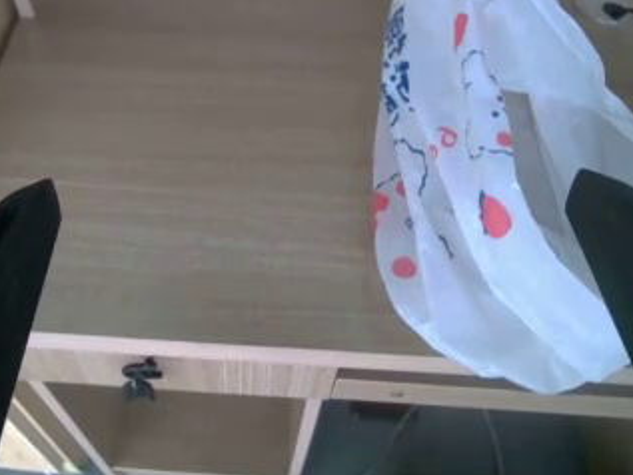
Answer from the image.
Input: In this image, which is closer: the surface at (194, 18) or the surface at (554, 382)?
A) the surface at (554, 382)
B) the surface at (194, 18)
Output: A) the surface at (554, 382)
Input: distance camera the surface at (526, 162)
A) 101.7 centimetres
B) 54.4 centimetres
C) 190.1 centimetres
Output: B) 54.4 centimetres
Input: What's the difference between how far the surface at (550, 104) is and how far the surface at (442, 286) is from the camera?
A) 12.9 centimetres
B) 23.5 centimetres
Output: A) 12.9 centimetres
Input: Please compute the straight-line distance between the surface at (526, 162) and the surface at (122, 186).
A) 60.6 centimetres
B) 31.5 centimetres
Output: B) 31.5 centimetres
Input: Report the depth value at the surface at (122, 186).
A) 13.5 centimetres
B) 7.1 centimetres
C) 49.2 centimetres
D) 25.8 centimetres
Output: C) 49.2 centimetres
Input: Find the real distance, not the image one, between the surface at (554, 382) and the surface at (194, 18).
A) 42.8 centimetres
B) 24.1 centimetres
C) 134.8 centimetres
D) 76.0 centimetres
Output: A) 42.8 centimetres
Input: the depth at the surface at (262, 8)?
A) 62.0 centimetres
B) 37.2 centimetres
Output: A) 62.0 centimetres
